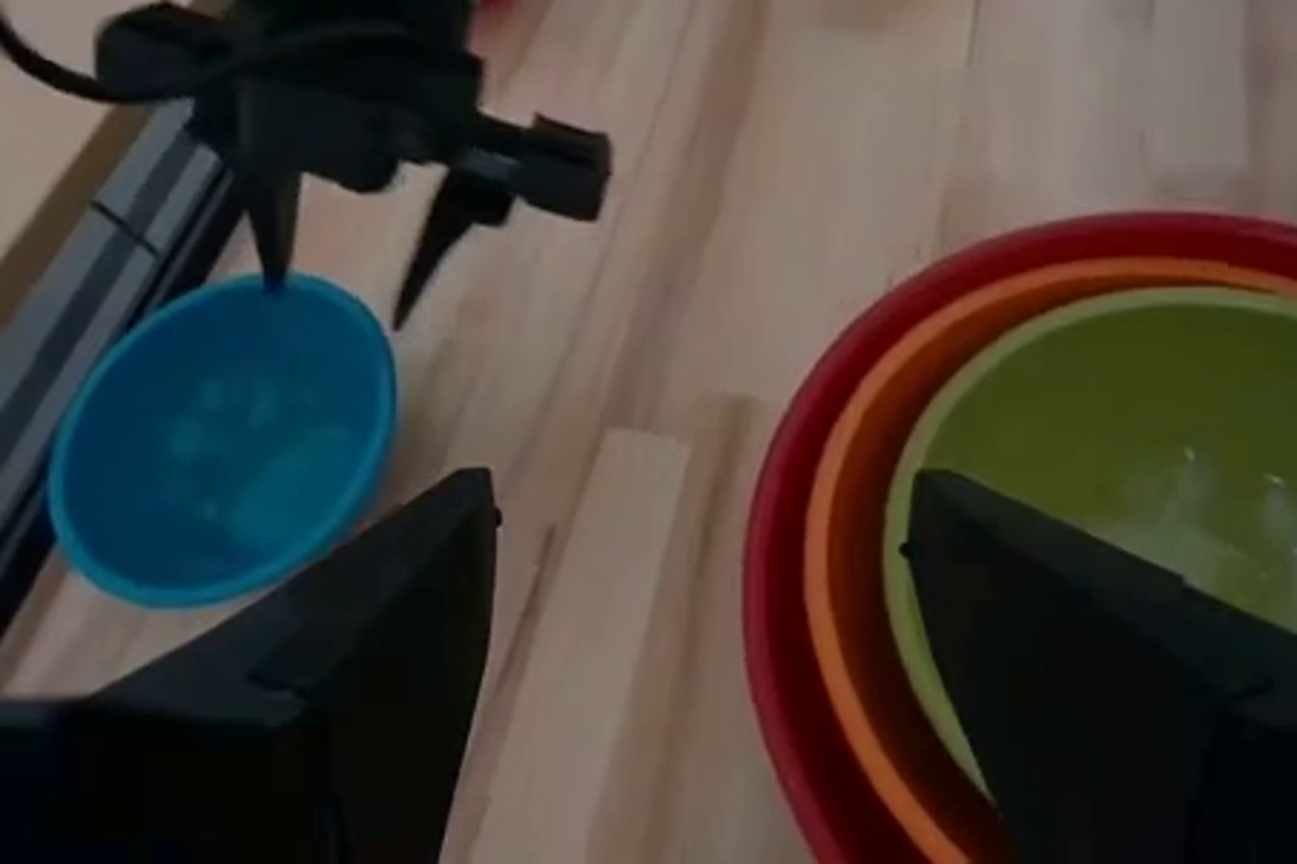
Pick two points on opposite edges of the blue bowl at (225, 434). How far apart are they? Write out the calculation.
Actual size ≈ 15.0 cm
Opposite edges: (56, 526), (392, 358)
Size in the image = √((392 − 56)² + (526 − 358)²) = 376 px
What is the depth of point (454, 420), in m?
0.445
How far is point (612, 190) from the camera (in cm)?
50.0
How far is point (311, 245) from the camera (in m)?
0.518
